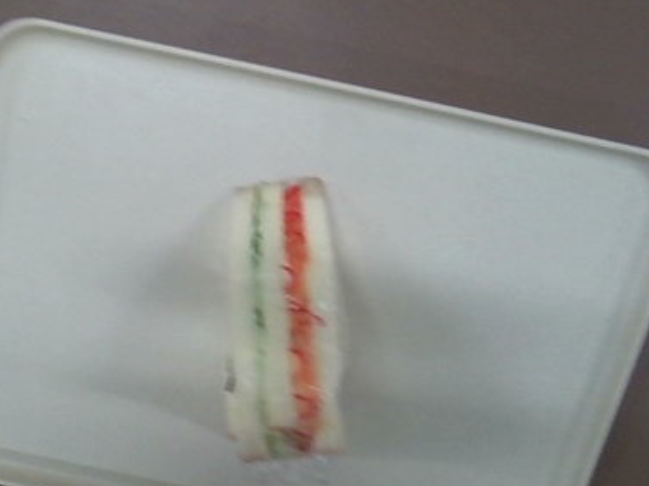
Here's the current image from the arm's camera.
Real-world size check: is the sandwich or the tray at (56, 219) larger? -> tray
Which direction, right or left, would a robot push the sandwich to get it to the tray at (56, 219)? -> left
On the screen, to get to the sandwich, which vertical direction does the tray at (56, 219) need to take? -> down
